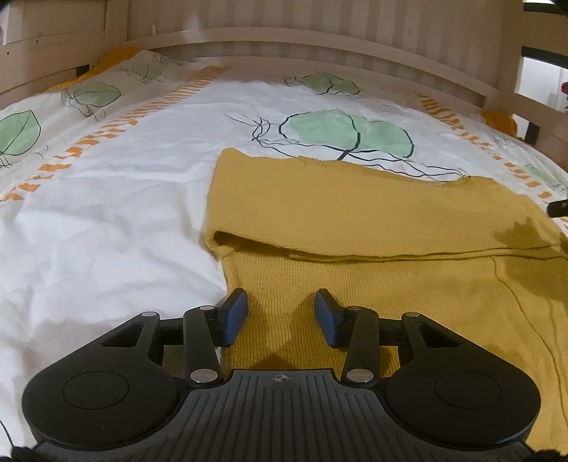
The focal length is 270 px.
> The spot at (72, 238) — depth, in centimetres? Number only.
14.8
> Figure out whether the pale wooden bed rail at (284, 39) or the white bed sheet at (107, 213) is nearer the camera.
white bed sheet
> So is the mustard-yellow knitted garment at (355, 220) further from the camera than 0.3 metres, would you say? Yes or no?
no
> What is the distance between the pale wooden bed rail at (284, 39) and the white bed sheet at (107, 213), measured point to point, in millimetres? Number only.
1066
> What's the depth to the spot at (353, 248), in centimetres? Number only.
15.6
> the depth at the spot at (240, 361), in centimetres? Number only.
10.6
